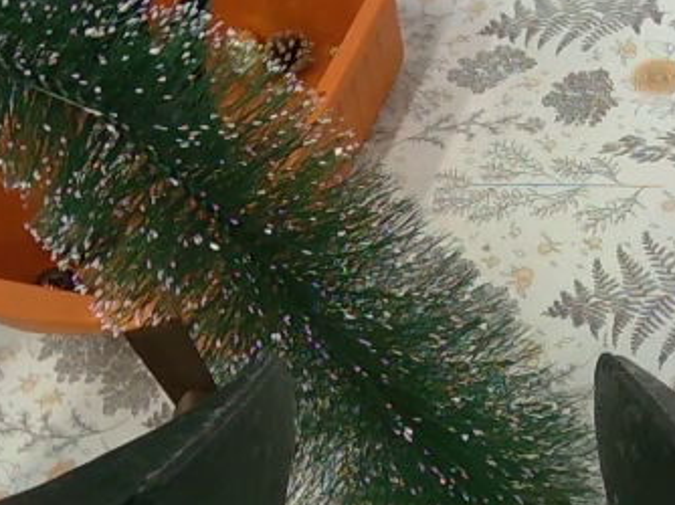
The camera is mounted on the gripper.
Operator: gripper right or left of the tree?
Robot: right
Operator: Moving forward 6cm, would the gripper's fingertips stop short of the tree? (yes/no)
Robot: Yes
